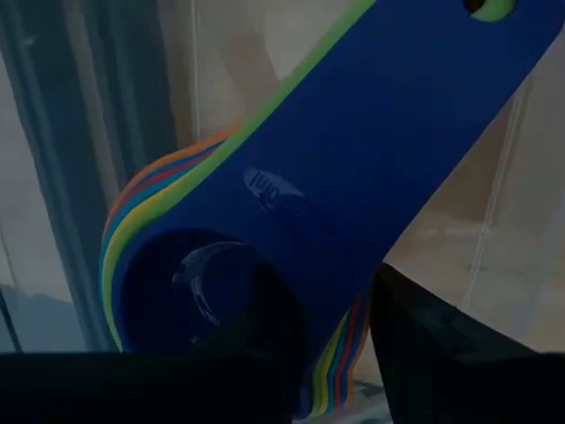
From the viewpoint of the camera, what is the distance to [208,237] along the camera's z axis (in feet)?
0.32

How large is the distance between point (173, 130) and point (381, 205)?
12.0 cm

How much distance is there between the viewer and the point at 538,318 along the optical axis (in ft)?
0.45

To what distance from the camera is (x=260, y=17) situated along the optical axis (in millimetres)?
139

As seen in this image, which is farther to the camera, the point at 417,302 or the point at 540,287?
the point at 540,287

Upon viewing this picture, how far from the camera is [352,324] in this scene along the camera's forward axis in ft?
0.31

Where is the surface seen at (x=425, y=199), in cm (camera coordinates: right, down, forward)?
(3.0, -0.3, 7.8)

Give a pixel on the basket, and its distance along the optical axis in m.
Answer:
(101, 141), 0.169 m

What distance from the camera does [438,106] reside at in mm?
75

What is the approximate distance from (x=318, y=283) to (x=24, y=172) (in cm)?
20.5

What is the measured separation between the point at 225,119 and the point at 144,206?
0.236ft

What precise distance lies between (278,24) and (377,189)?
88 millimetres

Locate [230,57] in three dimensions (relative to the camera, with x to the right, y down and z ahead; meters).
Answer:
(-0.020, -0.060, 0.149)

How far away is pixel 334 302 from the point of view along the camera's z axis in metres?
0.08

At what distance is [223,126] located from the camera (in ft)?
0.53

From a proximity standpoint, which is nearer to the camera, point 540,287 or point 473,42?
point 473,42

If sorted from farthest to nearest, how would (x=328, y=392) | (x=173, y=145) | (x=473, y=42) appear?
(x=173, y=145) > (x=328, y=392) > (x=473, y=42)

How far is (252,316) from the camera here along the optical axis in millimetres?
70
